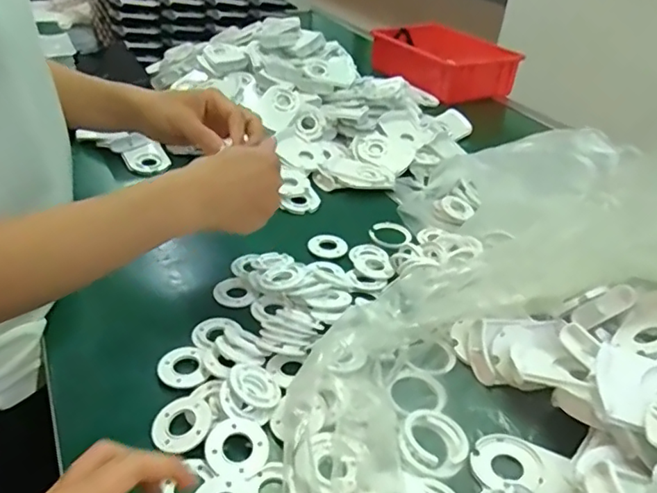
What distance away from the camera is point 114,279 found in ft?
1.816

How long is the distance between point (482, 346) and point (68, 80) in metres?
0.483

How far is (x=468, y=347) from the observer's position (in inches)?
19.42

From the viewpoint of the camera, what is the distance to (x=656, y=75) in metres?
1.589

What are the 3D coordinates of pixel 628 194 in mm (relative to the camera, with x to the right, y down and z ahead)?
(246, -43, 452)

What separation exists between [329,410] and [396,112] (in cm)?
59.8

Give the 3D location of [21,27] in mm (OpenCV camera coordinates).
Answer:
(-243, -174, 436)

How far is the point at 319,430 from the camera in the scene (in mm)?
411

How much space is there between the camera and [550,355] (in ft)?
1.574

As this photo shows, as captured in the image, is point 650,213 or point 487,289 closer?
point 650,213

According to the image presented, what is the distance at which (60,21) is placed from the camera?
1.462 m

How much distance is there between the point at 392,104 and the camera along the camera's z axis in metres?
0.911

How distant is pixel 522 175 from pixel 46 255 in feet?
1.781

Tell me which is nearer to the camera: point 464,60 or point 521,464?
point 521,464

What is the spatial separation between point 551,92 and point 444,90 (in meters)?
0.738

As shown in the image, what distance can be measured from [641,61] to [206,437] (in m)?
1.704

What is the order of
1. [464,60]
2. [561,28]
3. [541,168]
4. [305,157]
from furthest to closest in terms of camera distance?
[561,28] → [464,60] → [305,157] → [541,168]

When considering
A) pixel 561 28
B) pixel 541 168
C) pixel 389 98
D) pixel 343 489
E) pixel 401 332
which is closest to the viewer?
pixel 343 489

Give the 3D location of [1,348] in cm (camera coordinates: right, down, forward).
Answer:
(-26.0, 8.1, 43.8)

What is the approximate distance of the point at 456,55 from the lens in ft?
3.914

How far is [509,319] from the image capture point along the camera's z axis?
50.2cm

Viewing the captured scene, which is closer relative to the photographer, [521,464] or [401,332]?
[521,464]

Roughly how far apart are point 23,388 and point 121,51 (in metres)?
0.778
